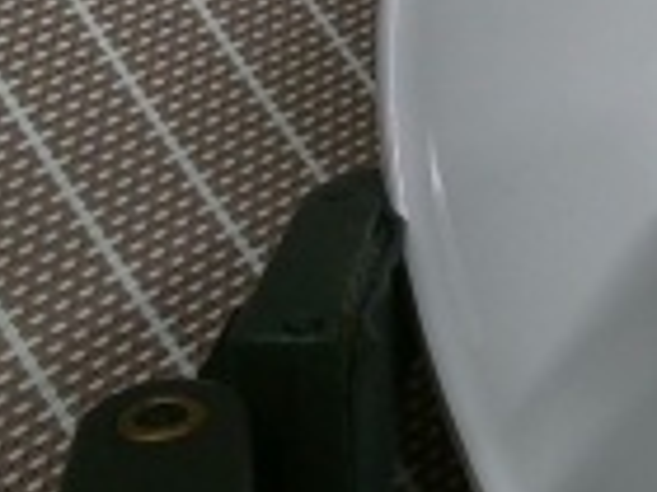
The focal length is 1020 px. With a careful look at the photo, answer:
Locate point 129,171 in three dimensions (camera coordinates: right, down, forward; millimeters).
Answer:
(-23, -9, 125)

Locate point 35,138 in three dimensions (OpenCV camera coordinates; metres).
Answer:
(-0.033, -0.013, 0.125)

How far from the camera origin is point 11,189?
12.3 centimetres

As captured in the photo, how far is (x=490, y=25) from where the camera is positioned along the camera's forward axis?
0.100m

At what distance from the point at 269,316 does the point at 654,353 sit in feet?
0.128

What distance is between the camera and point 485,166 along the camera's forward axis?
0.314ft

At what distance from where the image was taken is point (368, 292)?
0.259 ft

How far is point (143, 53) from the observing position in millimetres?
131

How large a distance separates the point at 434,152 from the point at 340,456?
32 mm

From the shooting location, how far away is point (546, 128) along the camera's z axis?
0.323 ft

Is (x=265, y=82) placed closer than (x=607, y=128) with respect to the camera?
No

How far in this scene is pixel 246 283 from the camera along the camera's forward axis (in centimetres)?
12.1

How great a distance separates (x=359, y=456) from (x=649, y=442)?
3.0cm

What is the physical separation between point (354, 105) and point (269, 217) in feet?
0.063

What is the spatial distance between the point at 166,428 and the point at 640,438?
43 mm

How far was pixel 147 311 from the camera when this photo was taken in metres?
0.119

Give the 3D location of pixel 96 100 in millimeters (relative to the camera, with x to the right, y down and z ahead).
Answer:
(-27, -18, 128)

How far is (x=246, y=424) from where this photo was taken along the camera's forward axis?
0.231 ft

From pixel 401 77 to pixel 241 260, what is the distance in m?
0.037
